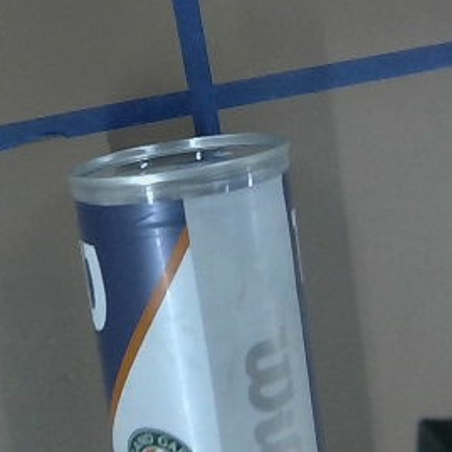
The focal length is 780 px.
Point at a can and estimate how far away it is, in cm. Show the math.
Position in the image: (189, 249)
Opposite edges: (105, 368), (306, 344)
Apparent size = √((306 - 105)² + (368 - 344)²) = 202 px
True size ≈ 6.6 cm
Depth = focal length × true size / apparent size = 780 × 6.6 / 202 = 25.5 cm
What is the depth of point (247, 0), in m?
0.300
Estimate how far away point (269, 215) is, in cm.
24.1
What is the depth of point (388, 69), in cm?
30.5
